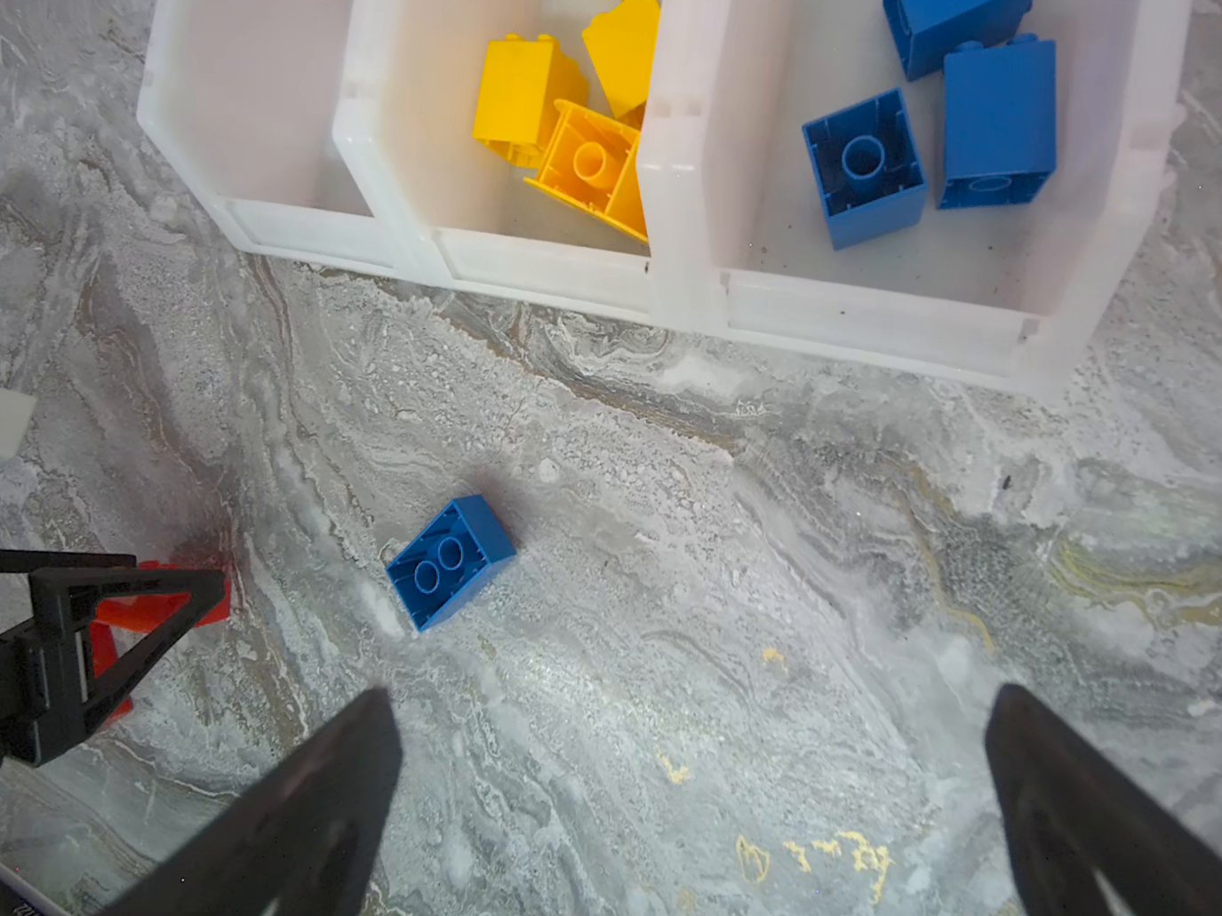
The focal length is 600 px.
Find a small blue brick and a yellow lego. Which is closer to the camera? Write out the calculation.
Small blue brick: pixel (999, 83), depth ≈ 18.6 cm
Yellow lego: pixel (531, 75), depth ≈ 23.9 cm
Comparison: 18.6 < 23.9
Closer to the camera: small blue brick
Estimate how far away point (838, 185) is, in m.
0.197
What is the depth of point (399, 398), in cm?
29.8
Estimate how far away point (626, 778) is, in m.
0.251
